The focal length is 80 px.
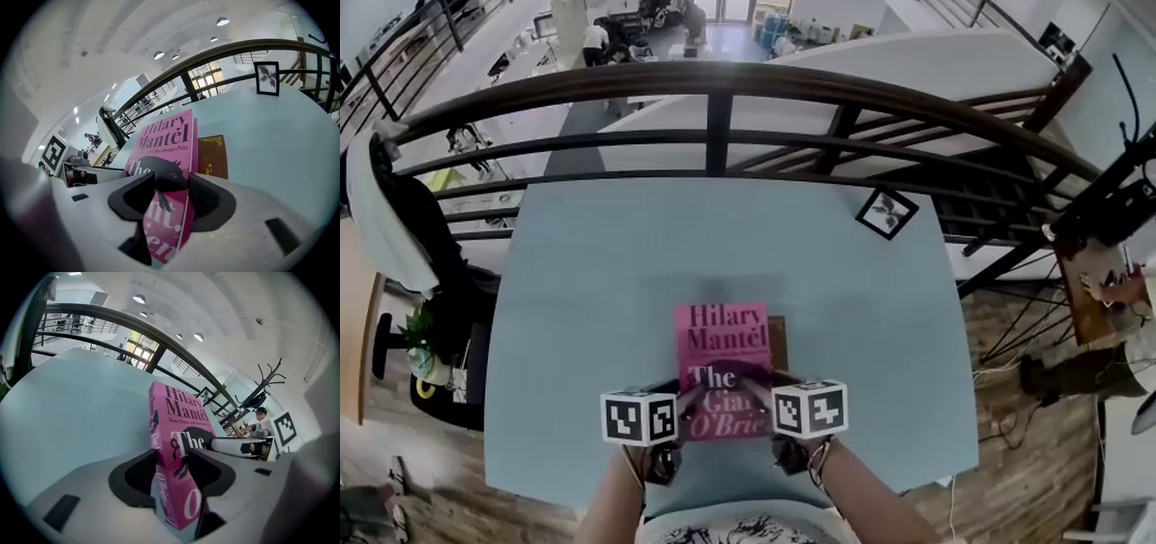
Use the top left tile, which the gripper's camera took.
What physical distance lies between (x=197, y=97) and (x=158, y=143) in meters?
0.583

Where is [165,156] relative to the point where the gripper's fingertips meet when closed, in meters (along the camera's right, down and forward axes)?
(-0.003, -0.015, 0.023)

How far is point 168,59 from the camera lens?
482.5 centimetres

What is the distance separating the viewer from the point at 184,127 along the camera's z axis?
14.2cm

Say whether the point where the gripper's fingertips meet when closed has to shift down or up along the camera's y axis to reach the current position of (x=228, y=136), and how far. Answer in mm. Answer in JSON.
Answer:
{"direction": "up", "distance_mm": 45}

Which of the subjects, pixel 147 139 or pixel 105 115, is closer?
pixel 147 139

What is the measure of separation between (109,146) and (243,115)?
142.5 centimetres

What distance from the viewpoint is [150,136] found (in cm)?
17.7

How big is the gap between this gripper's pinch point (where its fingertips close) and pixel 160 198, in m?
0.046

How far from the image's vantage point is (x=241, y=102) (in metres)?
0.278

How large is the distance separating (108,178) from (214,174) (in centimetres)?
18.7

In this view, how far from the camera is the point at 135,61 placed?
134.97 inches

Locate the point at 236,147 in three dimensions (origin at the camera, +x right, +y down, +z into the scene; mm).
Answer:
(173, 39, 177)

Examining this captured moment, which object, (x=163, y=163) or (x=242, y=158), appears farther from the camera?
(x=242, y=158)

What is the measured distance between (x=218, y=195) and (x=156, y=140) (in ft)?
0.424

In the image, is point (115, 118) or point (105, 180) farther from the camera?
point (115, 118)

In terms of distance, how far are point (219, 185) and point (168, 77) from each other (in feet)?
2.231

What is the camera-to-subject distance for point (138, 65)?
362.7cm

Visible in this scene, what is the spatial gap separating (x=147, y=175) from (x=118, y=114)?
3.997 feet

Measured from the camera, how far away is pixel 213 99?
41.4 centimetres

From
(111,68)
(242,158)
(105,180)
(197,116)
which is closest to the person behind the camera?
(105,180)

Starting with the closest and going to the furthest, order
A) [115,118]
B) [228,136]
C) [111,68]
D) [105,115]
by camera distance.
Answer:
[228,136], [105,115], [115,118], [111,68]

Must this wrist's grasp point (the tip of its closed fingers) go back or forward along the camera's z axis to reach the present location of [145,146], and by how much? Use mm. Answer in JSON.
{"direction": "forward", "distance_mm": 59}

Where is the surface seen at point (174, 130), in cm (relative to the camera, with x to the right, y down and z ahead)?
(0.6, -0.6, 14.9)

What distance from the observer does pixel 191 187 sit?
87 mm

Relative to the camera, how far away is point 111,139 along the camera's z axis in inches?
31.01

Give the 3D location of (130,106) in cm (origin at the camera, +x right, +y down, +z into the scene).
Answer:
(-49.0, -32.0, 87.2)
